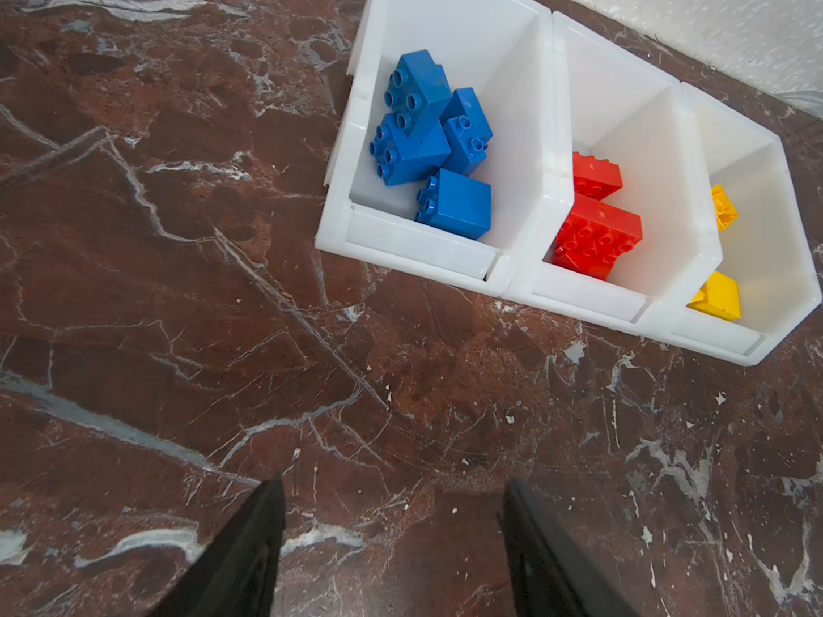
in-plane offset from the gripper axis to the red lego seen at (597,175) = 16.4 cm right; 2.3 cm up
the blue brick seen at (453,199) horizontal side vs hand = right
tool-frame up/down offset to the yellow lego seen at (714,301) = 6.3 cm down
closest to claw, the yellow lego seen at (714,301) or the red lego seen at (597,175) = the red lego
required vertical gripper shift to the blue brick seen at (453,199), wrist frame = 2.3 cm up
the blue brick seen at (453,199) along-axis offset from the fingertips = 17.9 cm
